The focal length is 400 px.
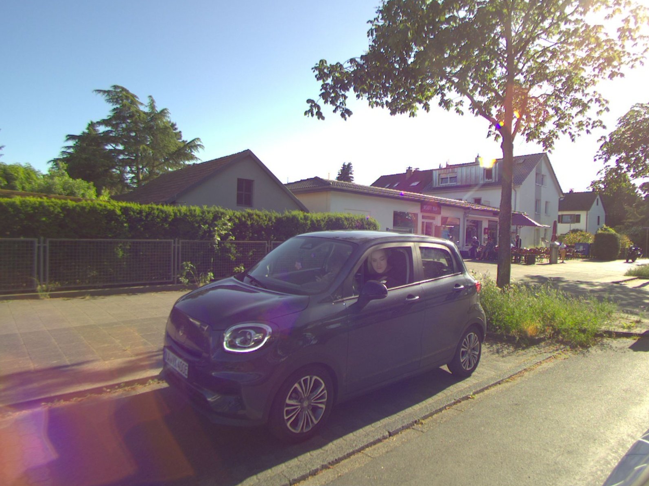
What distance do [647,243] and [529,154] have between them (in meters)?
23.3

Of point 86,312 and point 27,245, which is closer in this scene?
point 86,312

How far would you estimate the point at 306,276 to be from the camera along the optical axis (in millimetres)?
4745

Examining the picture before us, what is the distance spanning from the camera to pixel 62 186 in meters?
20.5

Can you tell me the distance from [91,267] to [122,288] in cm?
78

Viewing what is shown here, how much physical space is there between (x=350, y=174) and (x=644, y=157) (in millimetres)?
57957

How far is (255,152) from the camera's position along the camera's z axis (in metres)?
16.0

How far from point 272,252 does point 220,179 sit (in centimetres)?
1155

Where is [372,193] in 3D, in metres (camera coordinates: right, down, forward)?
(2.38, -2.41, 20.17)

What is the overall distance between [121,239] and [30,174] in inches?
711

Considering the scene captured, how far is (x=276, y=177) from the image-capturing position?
54.4 ft

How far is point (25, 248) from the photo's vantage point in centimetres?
760

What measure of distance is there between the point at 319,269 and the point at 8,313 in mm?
5023

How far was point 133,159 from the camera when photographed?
147ft

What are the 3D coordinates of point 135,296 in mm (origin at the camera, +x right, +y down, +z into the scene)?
(-3673, 1007, 7890)

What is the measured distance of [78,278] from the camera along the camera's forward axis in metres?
8.26

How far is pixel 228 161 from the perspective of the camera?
15149 mm

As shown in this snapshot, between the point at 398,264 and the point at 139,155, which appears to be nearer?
the point at 398,264

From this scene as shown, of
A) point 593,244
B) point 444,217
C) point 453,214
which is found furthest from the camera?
point 593,244

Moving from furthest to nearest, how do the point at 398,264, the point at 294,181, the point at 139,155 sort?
the point at 139,155
the point at 294,181
the point at 398,264

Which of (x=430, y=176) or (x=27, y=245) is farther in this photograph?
(x=430, y=176)

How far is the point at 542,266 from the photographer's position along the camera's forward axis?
20.2 m

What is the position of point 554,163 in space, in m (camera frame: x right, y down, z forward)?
(23.59, -7.82, 41.17)
